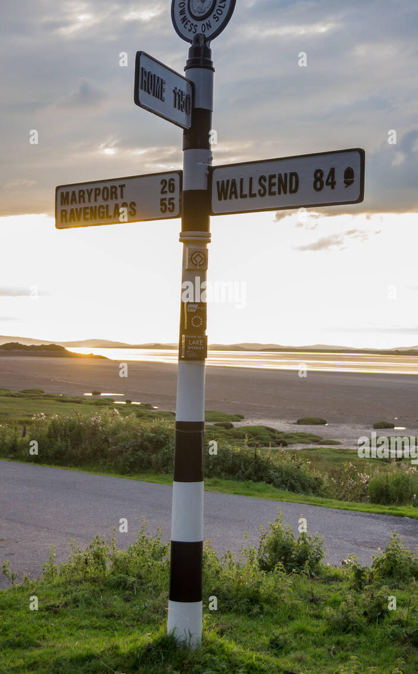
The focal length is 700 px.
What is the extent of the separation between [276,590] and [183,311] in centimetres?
296

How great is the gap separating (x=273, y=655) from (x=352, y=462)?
16939 mm

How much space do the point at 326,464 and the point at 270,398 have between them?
112ft

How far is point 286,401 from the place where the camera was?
51.3 metres

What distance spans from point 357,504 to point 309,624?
7.00 metres

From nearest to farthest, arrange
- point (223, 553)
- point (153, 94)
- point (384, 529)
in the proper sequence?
point (153, 94)
point (223, 553)
point (384, 529)

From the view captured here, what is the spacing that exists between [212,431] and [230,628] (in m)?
22.8

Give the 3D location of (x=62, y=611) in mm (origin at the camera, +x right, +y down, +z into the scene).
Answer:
(-1245, 2339, 6005)

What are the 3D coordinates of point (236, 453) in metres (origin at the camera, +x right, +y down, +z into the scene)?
(0.62, 2.60, 15.57)

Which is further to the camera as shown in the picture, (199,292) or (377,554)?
(377,554)

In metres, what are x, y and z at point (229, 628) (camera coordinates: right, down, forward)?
(0.16, 2.34, 5.66)

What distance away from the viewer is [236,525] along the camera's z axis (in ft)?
33.1

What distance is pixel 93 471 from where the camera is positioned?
616 inches

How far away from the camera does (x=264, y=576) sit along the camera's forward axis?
6787 mm

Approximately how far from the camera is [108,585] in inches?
262

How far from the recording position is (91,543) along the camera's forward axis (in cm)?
809

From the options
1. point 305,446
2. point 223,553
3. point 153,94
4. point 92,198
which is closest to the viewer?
point 153,94

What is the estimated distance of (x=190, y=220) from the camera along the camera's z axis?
16.4 feet

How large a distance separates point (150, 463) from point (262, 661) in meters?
10.9

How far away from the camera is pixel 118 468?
15578 millimetres

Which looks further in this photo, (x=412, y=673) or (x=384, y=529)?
(x=384, y=529)

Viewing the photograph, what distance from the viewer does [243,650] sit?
16.3ft

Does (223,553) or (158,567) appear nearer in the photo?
(158,567)
